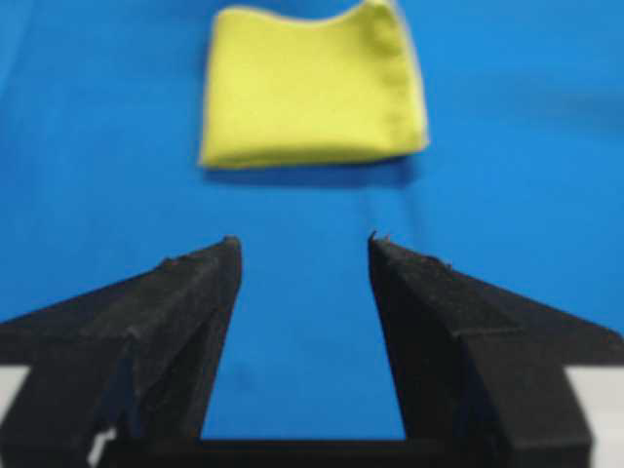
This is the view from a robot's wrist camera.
- Tell me how far into the scene the spot at (x=28, y=18) sits, measured from the camera. Answer in metres.
- About 0.494 m.
- The spot at (x=232, y=423) vs the spot at (x=409, y=232): is the first one farther from the camera? True or false?
- False.
- how far apart the spot at (x=232, y=423) and the spot at (x=28, y=18)
Answer in metres.
- About 0.374 m.
- How far from the camera would you say the spot at (x=293, y=150) is, in metres?
- About 0.401 m.
- Which of the spot at (x=367, y=425) or the spot at (x=402, y=185) is the shorter distance from the camera?
- The spot at (x=367, y=425).
- Measure the spot at (x=402, y=185) to the spot at (x=81, y=72), straight line. Answer in metres.
- About 0.254 m.
- What's the distance to the spot at (x=81, y=72) from the camera position, in metres?
- About 0.463 m.
